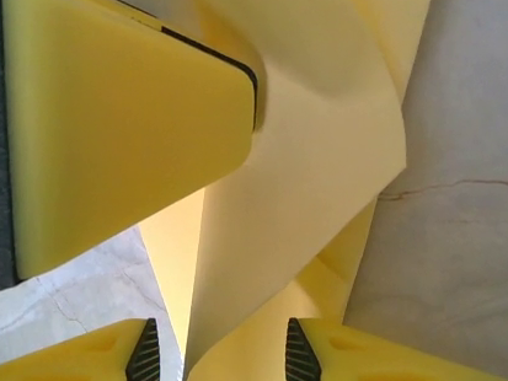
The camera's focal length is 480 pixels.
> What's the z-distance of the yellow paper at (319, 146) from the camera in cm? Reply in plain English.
The yellow paper at (319, 146) appears at a camera distance of 8.9 centimeters.
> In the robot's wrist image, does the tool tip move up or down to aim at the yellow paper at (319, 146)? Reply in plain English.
In the camera picture, the vertical way to aim at the yellow paper at (319, 146) is up.
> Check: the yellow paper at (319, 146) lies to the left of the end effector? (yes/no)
no
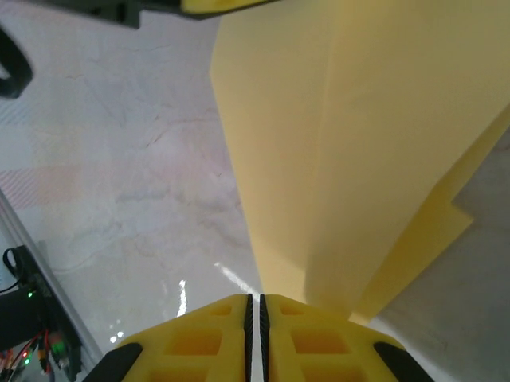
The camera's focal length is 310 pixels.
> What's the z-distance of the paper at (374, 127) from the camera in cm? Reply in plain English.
The paper at (374, 127) appears at a camera distance of 8.4 centimeters.
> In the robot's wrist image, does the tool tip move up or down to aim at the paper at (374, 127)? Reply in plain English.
In the camera picture, the vertical way to aim at the paper at (374, 127) is up.
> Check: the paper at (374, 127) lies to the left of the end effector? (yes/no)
no
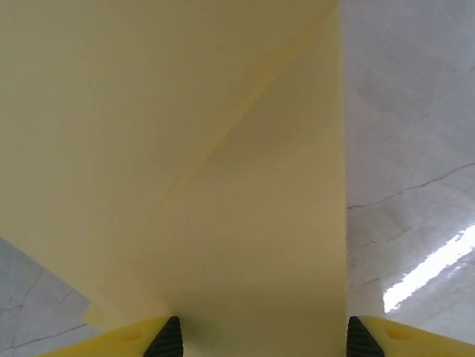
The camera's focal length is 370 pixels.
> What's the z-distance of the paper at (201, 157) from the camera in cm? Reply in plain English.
The paper at (201, 157) appears at a camera distance of 10.9 centimeters.
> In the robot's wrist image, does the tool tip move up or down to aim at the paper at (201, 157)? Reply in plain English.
In the camera picture, the vertical way to aim at the paper at (201, 157) is up.
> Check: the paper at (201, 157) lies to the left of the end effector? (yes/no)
yes
